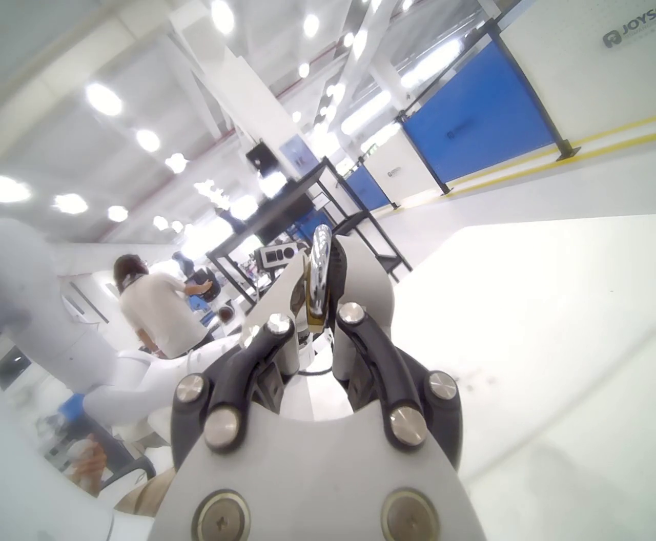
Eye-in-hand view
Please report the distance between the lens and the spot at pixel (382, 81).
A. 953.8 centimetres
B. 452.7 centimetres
B.
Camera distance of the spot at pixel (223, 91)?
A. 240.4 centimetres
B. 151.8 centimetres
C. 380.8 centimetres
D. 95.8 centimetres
A.
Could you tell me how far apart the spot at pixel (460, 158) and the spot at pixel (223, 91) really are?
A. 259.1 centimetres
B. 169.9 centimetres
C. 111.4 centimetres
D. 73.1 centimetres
A.
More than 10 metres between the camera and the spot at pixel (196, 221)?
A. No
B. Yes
A.
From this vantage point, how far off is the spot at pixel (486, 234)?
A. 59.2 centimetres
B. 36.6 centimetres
A.
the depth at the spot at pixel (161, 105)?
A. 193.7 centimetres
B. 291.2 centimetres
B.
